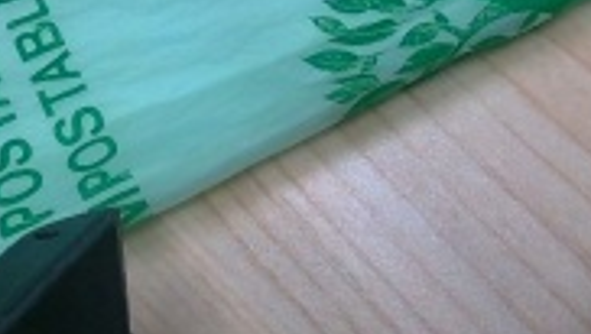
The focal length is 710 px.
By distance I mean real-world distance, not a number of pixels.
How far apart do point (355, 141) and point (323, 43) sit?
2.2cm

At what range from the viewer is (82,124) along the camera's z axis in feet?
0.404

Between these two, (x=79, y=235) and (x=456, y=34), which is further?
(x=456, y=34)

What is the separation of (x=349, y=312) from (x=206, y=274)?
0.074ft

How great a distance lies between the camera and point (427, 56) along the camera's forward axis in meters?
0.126

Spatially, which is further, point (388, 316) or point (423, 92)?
point (423, 92)

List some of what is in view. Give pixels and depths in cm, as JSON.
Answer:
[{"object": "green bag", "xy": [134, 27], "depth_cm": 13.4}]

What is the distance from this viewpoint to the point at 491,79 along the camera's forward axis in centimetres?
12.4

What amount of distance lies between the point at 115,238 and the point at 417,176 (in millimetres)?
51

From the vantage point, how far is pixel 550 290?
0.102 m

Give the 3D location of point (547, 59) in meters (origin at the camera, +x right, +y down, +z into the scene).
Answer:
(0.045, -0.019, 0.125)

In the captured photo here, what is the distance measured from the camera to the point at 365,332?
3.96 inches

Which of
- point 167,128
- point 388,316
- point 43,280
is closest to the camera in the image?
point 43,280

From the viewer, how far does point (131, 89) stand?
0.127 m

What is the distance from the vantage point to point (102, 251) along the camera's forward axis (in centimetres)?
8.3

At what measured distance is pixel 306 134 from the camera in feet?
0.393

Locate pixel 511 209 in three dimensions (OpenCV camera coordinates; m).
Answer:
(0.034, 0.007, 0.110)
